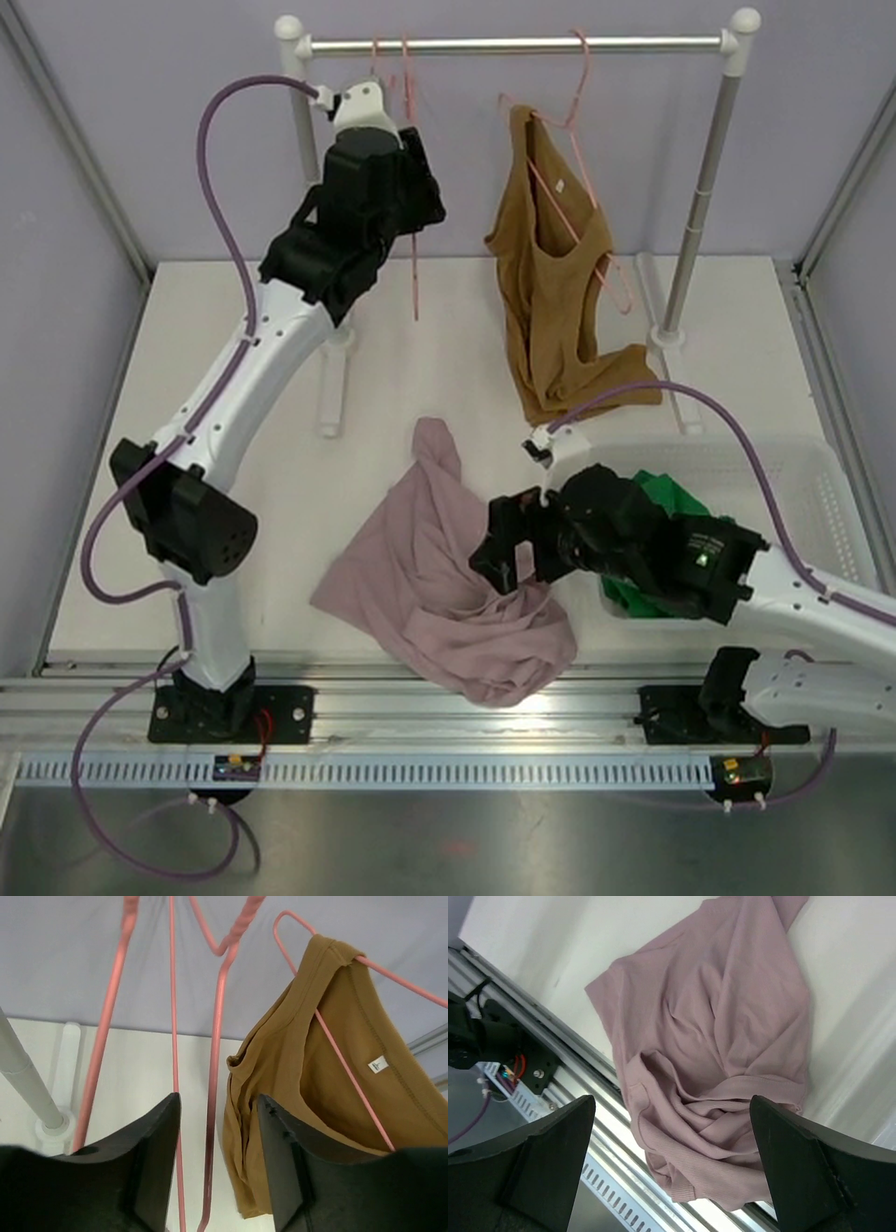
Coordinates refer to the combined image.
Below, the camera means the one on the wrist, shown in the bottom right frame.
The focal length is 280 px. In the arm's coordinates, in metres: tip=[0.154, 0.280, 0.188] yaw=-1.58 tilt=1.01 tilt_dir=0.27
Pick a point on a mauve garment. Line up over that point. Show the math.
Mauve garment: pixel (721, 1057)
Where the gripper would land: (728, 1096)
Gap right in the image ≈ -0.014 m
Gap up in the image ≈ 0.043 m
Image right, in the arm's axes = (cos(yaw), sin(yaw)) = (cos(-1.58), sin(-1.58)) = (-0.009, -1.000)
Image up, in the arm's axes = (-sin(yaw), cos(yaw)) = (1.000, -0.009)
Move = gap right × image right + gap up × image up = -0.014 × (-0.009, -1.000) + 0.043 × (1.000, -0.009) = (0.043, 0.014) m
New position = tip + move = (0.154, 0.280) + (0.043, 0.014) = (0.197, 0.294) m
Distance to move = √(0.043² + 0.014²) = 0.045 m
Lined up already (within 0.02 m)? 0.045 ≥ 0.02, so no
